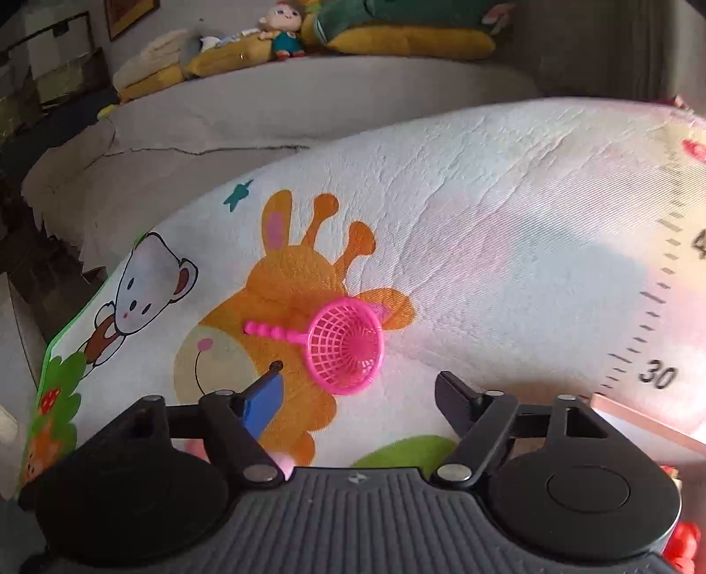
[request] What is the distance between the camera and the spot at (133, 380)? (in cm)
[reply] Around 30.0 centimeters.
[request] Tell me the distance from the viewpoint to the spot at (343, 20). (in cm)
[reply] About 60.7 centimeters from the camera.
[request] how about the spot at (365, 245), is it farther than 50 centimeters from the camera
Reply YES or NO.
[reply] NO.
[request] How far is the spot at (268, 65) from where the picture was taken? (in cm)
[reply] 80.4 centimeters, roughly.
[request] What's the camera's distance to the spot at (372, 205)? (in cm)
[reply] About 24.6 centimeters.
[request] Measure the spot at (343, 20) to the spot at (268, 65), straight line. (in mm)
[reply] The distance is about 310 millimeters.
